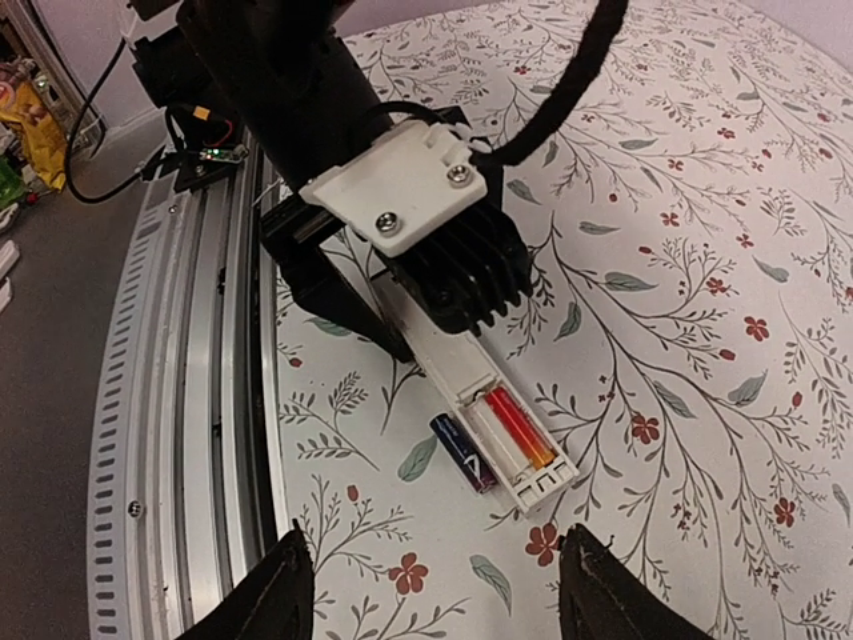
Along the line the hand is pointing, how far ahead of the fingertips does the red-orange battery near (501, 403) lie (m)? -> Close to 0.106 m.
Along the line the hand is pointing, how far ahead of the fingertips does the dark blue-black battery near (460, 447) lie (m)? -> Close to 0.098 m.
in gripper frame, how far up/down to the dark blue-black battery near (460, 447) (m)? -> Move the gripper 0.055 m down.
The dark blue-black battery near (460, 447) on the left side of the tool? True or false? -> false
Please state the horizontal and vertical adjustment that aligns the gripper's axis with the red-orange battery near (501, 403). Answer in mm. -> It's 33 mm right and 36 mm down in the gripper's frame.
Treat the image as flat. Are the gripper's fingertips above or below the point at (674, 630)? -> The gripper's fingertips appear above the point at (674, 630) in the image.
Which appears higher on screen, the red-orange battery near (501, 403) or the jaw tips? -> The red-orange battery near (501, 403) is higher in the picture.
